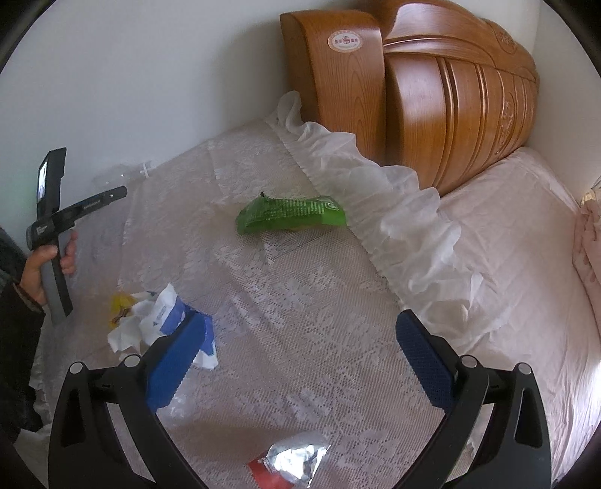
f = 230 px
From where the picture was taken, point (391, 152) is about 39.1 cm away.
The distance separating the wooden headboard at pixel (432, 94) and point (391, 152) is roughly 15.6 cm.
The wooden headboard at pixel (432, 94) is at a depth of 31.6 cm.
